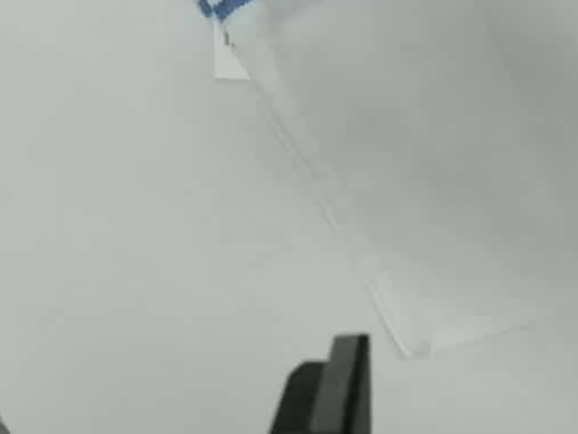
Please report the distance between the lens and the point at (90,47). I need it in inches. about 19 in
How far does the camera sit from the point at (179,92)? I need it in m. about 0.48 m
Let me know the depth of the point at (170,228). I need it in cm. about 53 cm
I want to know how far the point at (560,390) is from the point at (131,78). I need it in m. about 0.34 m
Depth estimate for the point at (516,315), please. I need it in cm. about 53 cm
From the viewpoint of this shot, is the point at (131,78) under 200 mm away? no
